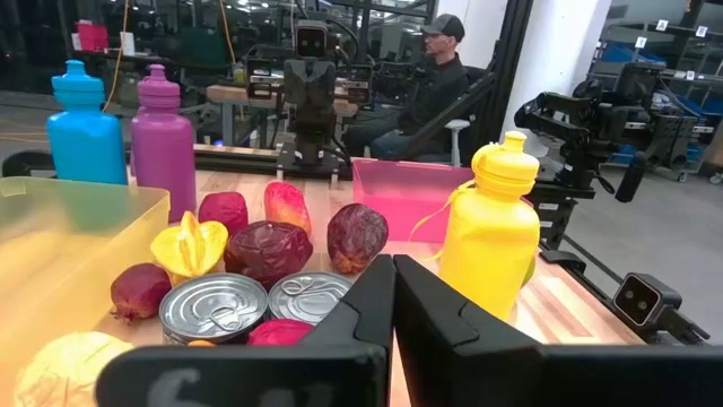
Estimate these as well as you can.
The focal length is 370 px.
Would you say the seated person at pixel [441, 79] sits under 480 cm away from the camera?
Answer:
yep
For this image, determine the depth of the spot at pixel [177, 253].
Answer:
35 cm
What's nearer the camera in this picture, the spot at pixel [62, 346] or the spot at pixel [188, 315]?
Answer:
the spot at pixel [62, 346]
